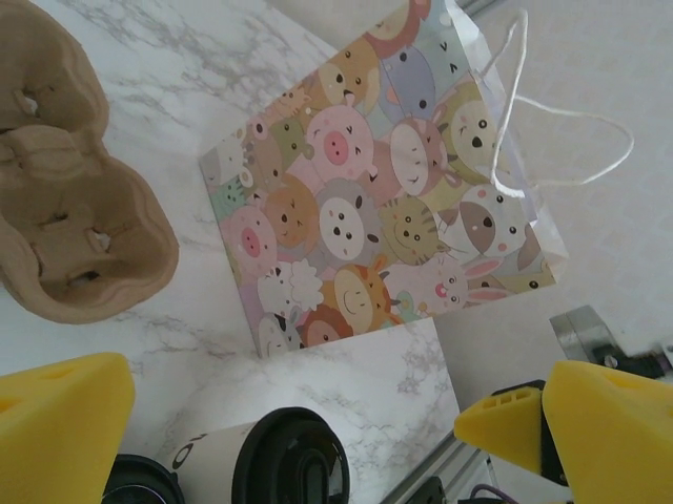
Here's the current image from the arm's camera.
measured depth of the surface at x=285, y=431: 0.246 meters
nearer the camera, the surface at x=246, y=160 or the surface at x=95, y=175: the surface at x=95, y=175
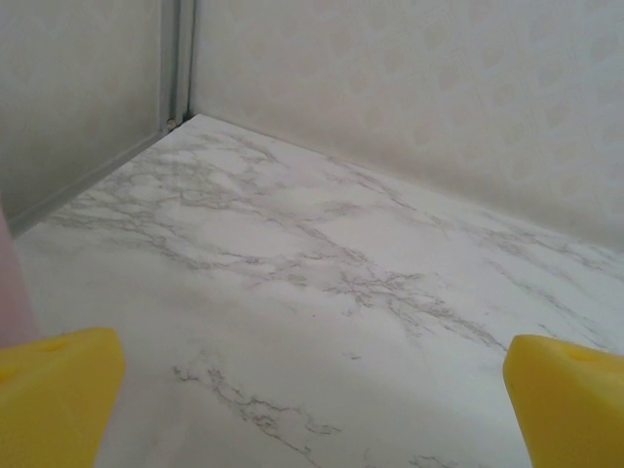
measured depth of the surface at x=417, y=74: 0.431 meters
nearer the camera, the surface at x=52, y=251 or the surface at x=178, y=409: the surface at x=178, y=409
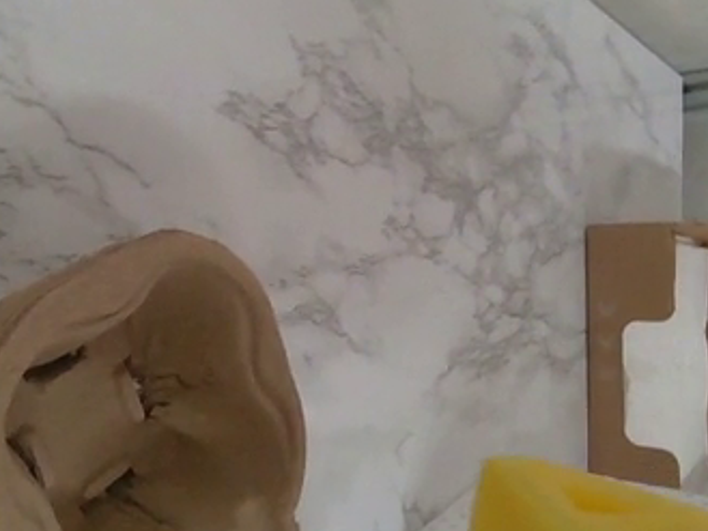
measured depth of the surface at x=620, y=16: 0.668 meters
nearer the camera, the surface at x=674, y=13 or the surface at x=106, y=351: the surface at x=106, y=351
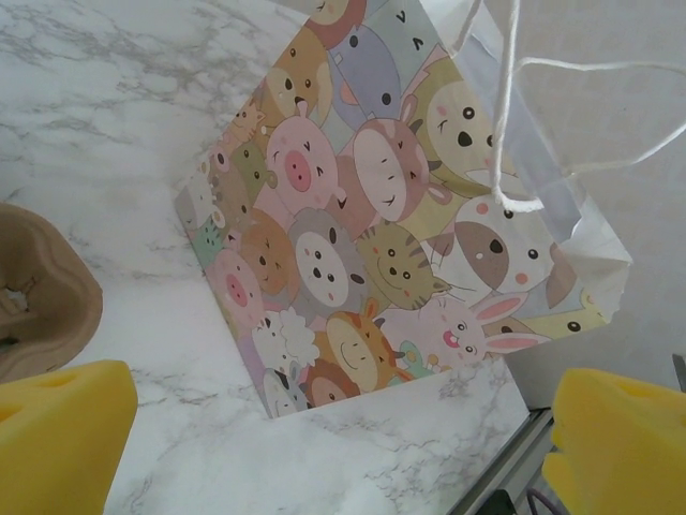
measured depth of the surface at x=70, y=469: 0.074 meters
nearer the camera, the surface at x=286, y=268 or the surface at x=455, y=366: the surface at x=455, y=366
